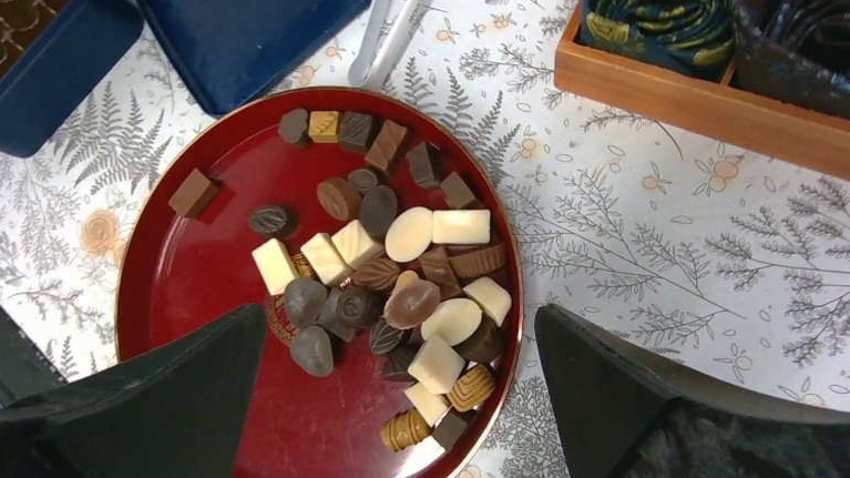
**Question:** Determine if the end effector, advanced 9.2 cm along its pointing direction, would still be short of the chocolate at column 337, row 194.
**Answer:** yes

**Question:** Sideways adjustment for the chocolate at column 337, row 194? Report lengths in cm.
**Answer:** 4.3 cm left

**Question:** What left-right shift would put the TCP in line with the tray at column 817, row 140? Report lengths in cm.
**Answer:** 21.5 cm right

**Question:** In image terms, is the red plate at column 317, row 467 left of the end effector?
**Answer:** yes

